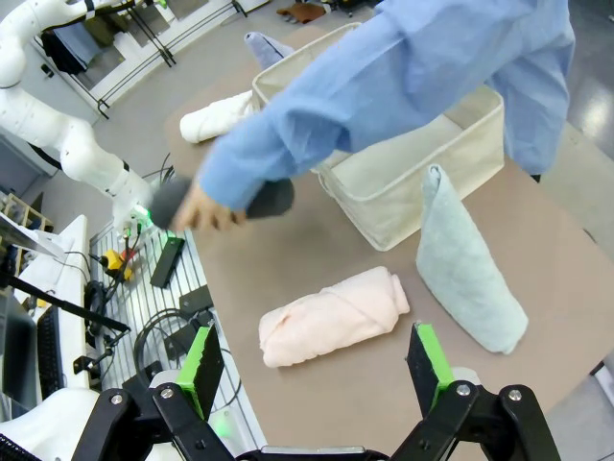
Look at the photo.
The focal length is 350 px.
Q: How far off is the point at x=61, y=127 from whoever took this picture?
a: 16.9 cm b: 72.3 cm c: 27.5 cm d: 44.6 cm
A: b
Q: checking depth order, the point at x=295, y=308 or the point at x=96, y=96 nearer the camera?
a: the point at x=96, y=96 b: the point at x=295, y=308
A: b
Q: the camera and the point at x=274, y=427 less than 40 cm apart?
a: Yes b: No
A: b
